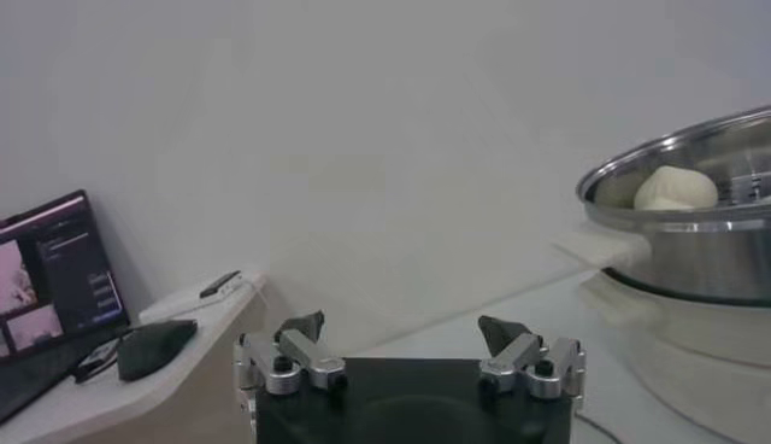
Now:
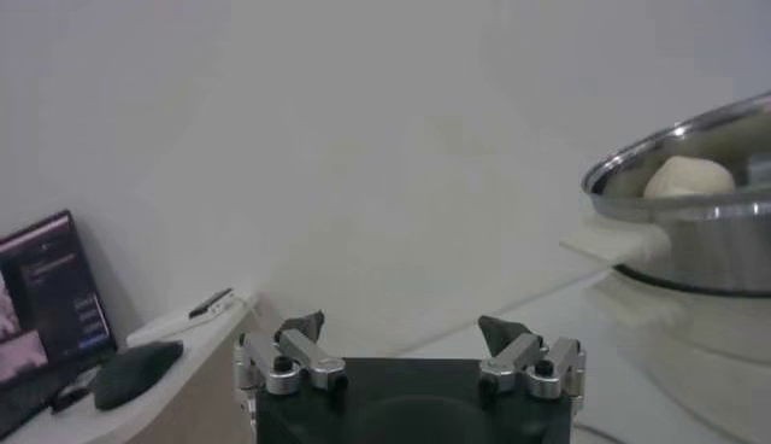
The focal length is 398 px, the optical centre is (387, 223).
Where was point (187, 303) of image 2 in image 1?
[197, 281]
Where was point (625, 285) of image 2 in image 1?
[611, 286]
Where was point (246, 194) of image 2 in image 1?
[256, 181]
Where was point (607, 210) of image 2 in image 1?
[597, 217]
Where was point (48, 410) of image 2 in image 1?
[71, 379]
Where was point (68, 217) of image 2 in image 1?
[82, 197]
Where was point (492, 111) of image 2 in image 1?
[496, 111]
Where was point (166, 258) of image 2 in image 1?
[177, 240]
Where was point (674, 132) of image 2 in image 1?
[663, 142]
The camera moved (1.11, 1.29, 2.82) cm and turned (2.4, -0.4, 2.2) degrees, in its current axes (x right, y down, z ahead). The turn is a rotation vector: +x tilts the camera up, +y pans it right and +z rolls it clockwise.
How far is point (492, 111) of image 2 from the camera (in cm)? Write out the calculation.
Same point in image 1: (496, 111)
Lens distortion: small
Without the rotation = (496, 111) rotated by (-2.4, 0.4, -2.2) degrees = (494, 124)
Disparity in y = 124 - 111 = 13 px
Pixels from centre = 124 - 223 = -99 px
Depth = (focal length * move down - pixels from centre * move ahead) / disparity = (398 * 1.29 - (-99) * 2.82) / 13 = (513.42 - (-279.18)) / 13 = 792.6 / 13 = 61.0 cm
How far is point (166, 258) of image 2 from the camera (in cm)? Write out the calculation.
Same point in image 1: (177, 240)
Lens distortion: small
Without the rotation = (177, 240) rotated by (-2.4, 0.4, -2.2) degrees = (181, 265)
Disparity in x = 181 - 166 = 15 px
Pixels from centre = 181 - 387 = -206 px
Depth = (focal length * move right - pixels from centre * move ahead) / disparity = (398 * 1.11 - (-206) * 2.82) / 15 = (441.78 - (-580.92)) / 15 = 1022.7 / 15 = 68.2 cm
